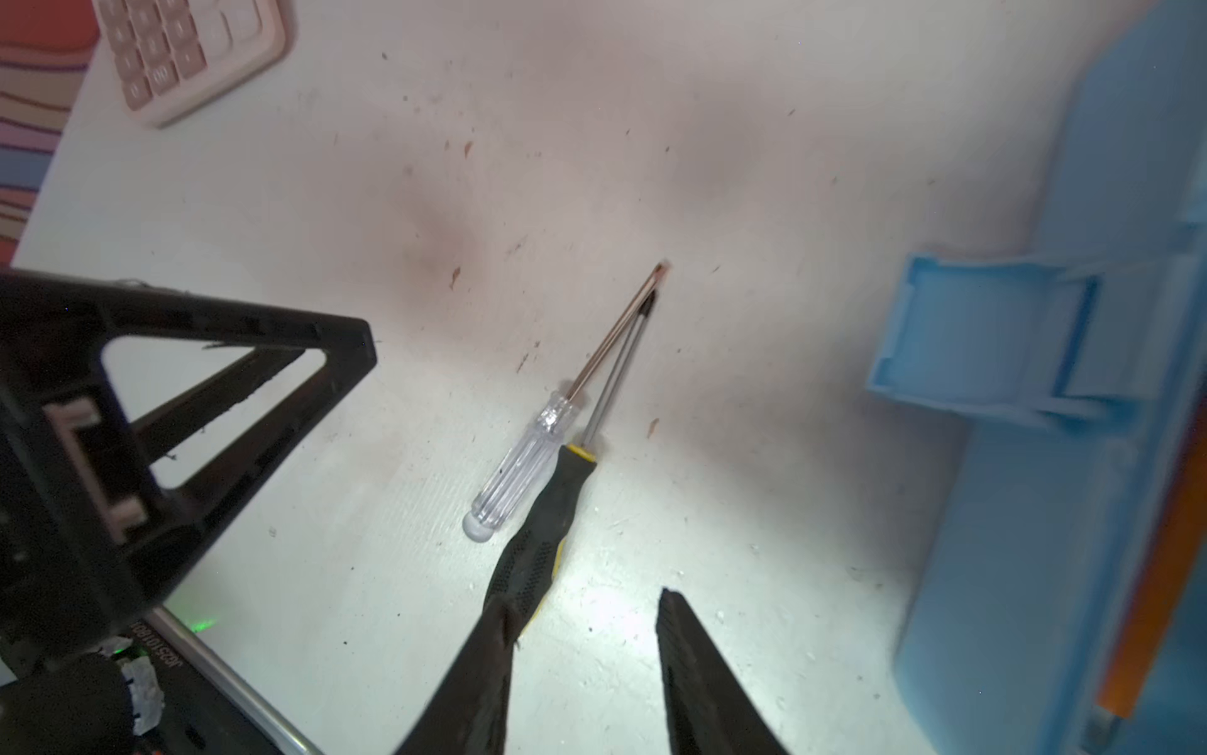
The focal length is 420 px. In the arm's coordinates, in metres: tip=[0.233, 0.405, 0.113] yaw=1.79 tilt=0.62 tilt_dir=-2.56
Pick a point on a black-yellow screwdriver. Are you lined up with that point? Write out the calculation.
Black-yellow screwdriver: at (556, 497)
Going straight down, the gripper lands at: (628, 522)
Error right in the image: about -0.029 m
Error up in the image: about 0.011 m
Image right, in the arm's axes = (cos(yaw), sin(yaw)) = (cos(1.79), sin(1.79)) = (-0.217, 0.976)
Image up, in the arm's axes = (-sin(yaw), cos(yaw)) = (-0.976, -0.217)
Move = error right * image right + error up * image up = -0.029 * (-0.217, 0.976) + 0.011 * (-0.976, -0.217) = (-0.004, -0.031) m
Target = tip + move = (0.233, 0.405) + (-0.004, -0.031) = (0.229, 0.374) m
Distance to move = sqrt((-0.004)^2 + (-0.031)^2) = 0.031 m
Lined up (within 0.02 m)? 0.031 >= 0.02, so no
